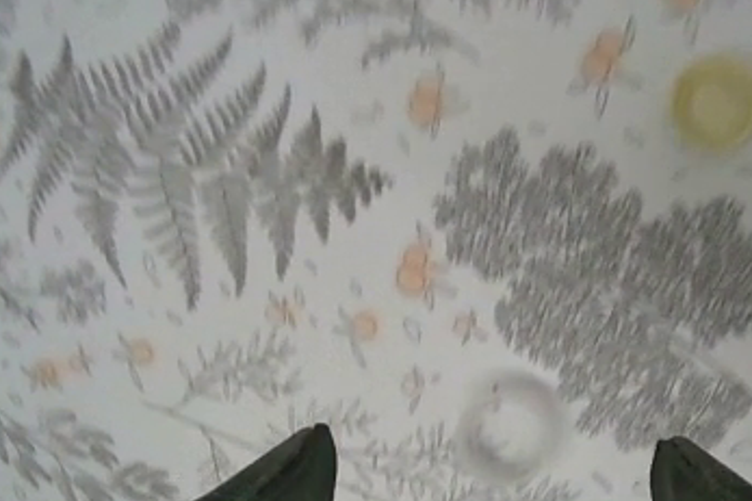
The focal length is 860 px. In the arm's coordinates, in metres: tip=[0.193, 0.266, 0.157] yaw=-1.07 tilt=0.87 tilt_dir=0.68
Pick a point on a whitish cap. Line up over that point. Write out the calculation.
Whitish cap: at (516, 419)
Going straight down, the gripper lands at: (582, 388)
Gap right in the picture ≈ -0.022 m
Gap up in the picture ≈ -0.011 m
Picture right, in the arm's axes = (cos(yaw), sin(yaw)) = (cos(-1.07), sin(-1.07)) = (0.480, -0.877)
Picture up, in the arm's axes = (-sin(yaw), cos(yaw)) = (0.877, 0.480)
Move = gap right × picture right + gap up × picture up = -0.022 × (0.480, -0.877) + (-0.011) × (0.877, 0.480) = (-0.020, 0.014) m
Goal = tip + move = (0.193, 0.266) + (-0.020, 0.014) = (0.173, 0.280) m
Length of the move = √((-0.020)² + 0.014²) = 0.024 m
Already lined up (within 0.02 m)? 0.024 ≥ 0.02, so no
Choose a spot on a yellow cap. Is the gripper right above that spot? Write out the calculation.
Yellow cap: at (718, 103)
Going straight down, the gripper lands at: (582, 388)
Gap right in the picture ≈ 0.044 m
Gap up in the picture ≈ 0.095 m
Picture right, in the arm's axes = (cos(yaw), sin(yaw)) = (cos(-1.07), sin(-1.07)) = (0.480, -0.877)
Picture up, in the arm's axes = (-sin(yaw), cos(yaw)) = (0.877, 0.480)
Move = gap right × picture right + gap up × picture up = 0.044 × (0.480, -0.877) + 0.095 × (0.877, 0.480) = (0.104, 0.007) m
Goal = tip + move = (0.193, 0.266) + (0.104, 0.007) = (0.297, 0.273) m
Length of the move = √(0.104² + 0.007²) = 0.104 m
Lined up (within 0.02 m)? 0.104 ≥ 0.02, so no
